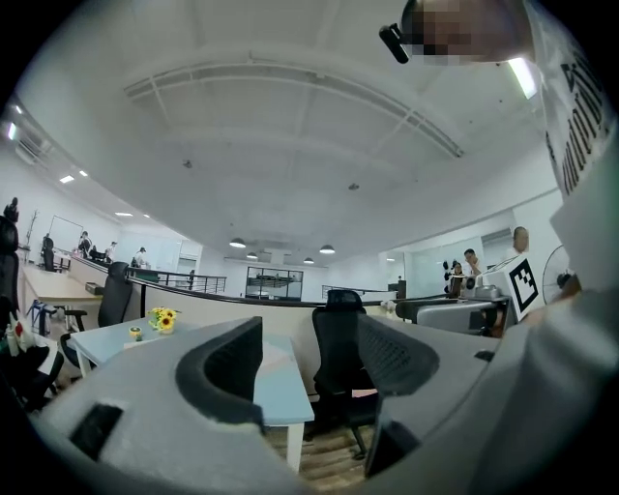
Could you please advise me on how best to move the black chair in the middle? Please hold it firmly by the backrest and roll it slowly, keeping it clear of the table beside it.
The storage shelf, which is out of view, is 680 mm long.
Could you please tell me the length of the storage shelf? The storage shelf is 680 mm long.
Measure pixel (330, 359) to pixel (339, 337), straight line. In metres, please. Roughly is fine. 0.2
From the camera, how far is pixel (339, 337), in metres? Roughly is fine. 1.0
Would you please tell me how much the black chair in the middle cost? I'm sorry, but the photo can't show what the chair cost.
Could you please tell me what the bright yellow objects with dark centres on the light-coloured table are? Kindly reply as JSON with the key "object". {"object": "sunflowers"}
